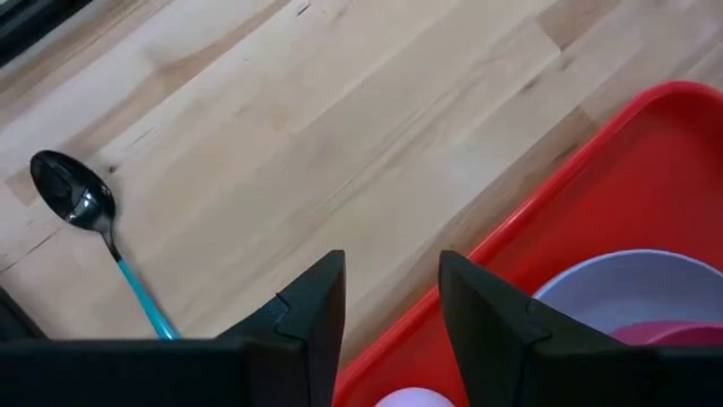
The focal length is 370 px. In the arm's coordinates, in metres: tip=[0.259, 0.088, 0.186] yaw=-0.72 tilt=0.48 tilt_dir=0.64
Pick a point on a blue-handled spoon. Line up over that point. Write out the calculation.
Blue-handled spoon: at (73, 191)
Where the gripper would land: (352, 258)
Gap right in the picture ~ -0.204 m
Gap up in the picture ~ 0.048 m
Picture right, in the arm's axes = (cos(yaw), sin(yaw)) = (cos(-0.72), sin(-0.72)) = (0.752, -0.659)
Picture up, in the arm's axes = (-sin(yaw), cos(yaw)) = (0.659, 0.752)
Move = gap right * picture right + gap up * picture up = -0.204 * (0.752, -0.659) + 0.048 * (0.659, 0.752) = (-0.122, 0.171) m
Target = tip + move = (0.259, 0.088) + (-0.122, 0.171) = (0.137, 0.259) m
Distance to move = sqrt((-0.122)**2 + 0.171**2) = 0.210 m
Lined up already (within 0.02 m)? 0.210 >= 0.02, so no
